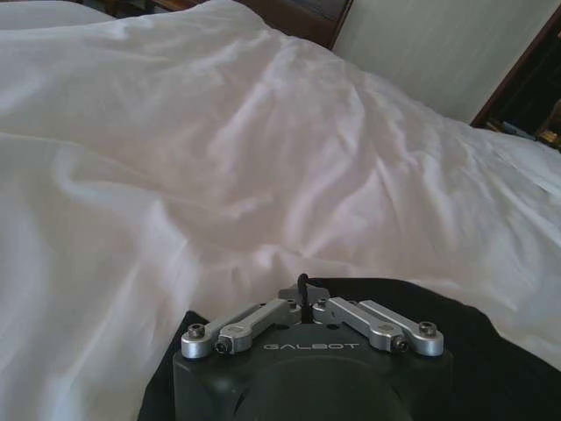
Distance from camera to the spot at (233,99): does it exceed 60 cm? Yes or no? no
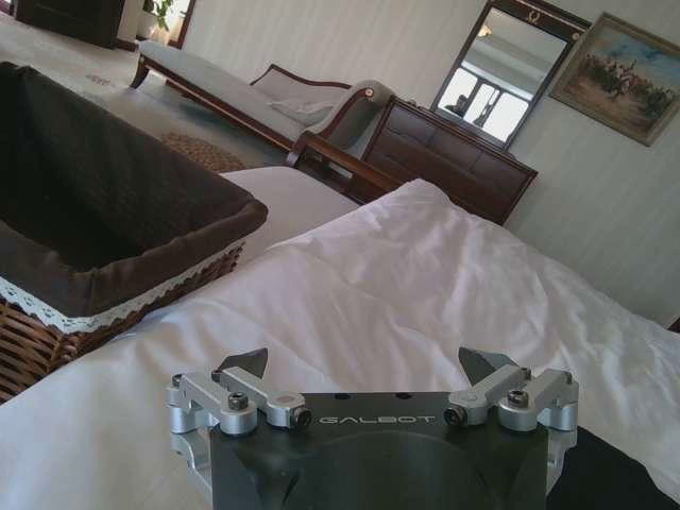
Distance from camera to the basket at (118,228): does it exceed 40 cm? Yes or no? yes
